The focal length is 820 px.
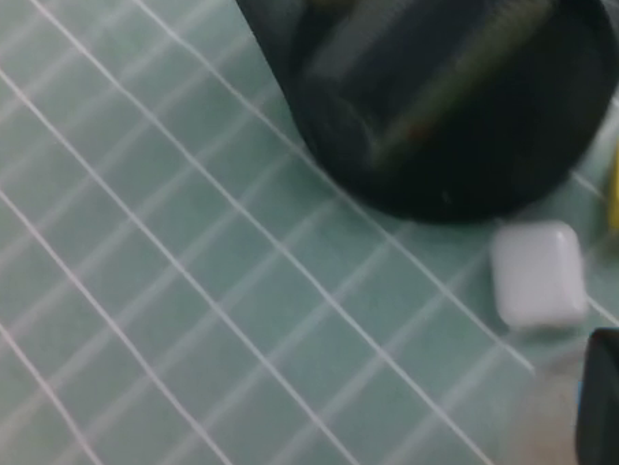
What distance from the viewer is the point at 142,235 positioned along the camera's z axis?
477 mm

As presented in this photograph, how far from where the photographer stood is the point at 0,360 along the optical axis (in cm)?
46.8

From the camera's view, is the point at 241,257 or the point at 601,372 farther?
the point at 241,257

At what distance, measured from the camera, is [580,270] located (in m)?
0.406

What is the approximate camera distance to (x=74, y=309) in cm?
46.9

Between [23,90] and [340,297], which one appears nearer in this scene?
[340,297]

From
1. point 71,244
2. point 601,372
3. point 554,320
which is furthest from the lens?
point 71,244

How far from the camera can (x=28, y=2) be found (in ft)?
1.815

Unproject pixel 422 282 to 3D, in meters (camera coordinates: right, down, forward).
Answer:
(0.060, 0.026, 0.434)

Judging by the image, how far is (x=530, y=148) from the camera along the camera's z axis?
1.329ft

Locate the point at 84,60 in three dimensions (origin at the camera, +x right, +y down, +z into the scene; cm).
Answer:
(-14.3, -10.9, 52.8)

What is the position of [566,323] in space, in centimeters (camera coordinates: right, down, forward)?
(12.4, 4.4, 39.8)

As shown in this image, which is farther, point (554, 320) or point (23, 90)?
point (23, 90)

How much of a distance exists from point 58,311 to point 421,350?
0.673 ft

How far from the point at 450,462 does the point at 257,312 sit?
0.126 m

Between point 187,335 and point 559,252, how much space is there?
20.0 centimetres

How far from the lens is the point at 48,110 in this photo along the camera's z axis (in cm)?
52.0

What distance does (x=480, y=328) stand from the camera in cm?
41.9

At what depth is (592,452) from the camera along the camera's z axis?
0.105m

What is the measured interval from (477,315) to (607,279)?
6.7 cm

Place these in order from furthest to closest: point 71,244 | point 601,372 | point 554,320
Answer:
point 71,244
point 554,320
point 601,372

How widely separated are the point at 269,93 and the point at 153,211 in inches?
3.85

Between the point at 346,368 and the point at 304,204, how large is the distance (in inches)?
3.78
